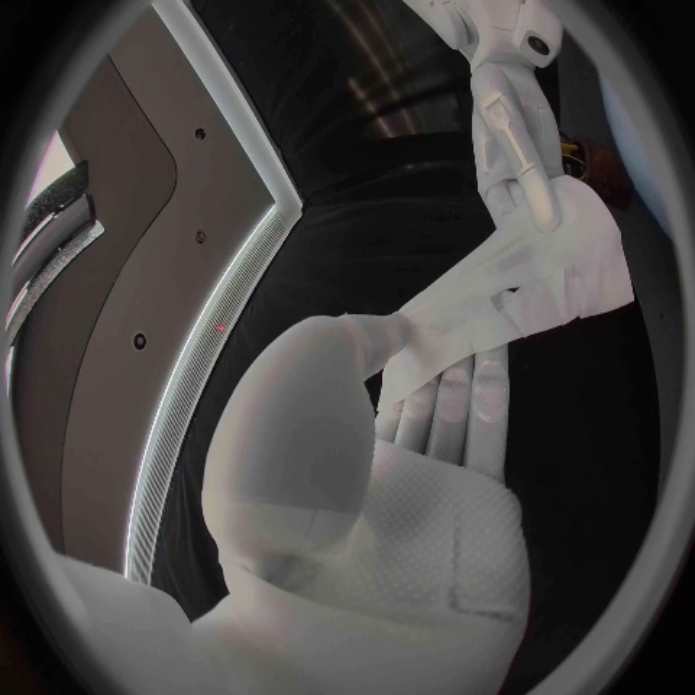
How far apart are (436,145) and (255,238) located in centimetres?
119.5

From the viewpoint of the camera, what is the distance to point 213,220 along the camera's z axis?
3.050 ft

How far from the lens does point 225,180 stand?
2.985 feet

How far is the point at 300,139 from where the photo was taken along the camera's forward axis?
1.026 metres

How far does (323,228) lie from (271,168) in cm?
56.5

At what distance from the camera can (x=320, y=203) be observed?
52.54 inches

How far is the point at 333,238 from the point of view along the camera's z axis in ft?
3.453

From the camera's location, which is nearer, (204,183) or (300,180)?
(204,183)

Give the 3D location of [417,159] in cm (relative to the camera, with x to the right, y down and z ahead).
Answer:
(38.1, -84.9, 88.5)

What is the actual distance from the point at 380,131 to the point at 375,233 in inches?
21.32

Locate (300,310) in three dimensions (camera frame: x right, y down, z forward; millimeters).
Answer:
(-238, -144, 924)

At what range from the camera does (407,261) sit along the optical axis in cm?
75.0

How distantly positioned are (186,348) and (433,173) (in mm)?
1607

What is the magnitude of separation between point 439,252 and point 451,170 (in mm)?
478

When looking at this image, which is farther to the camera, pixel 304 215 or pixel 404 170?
pixel 304 215

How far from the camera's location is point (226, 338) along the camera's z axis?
1117mm

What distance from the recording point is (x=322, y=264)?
998 millimetres

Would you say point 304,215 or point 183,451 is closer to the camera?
point 183,451

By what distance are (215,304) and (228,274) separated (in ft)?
0.573

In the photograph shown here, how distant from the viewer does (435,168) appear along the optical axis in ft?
2.742

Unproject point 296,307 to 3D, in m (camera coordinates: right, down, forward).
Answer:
(-0.267, -0.160, 0.949)
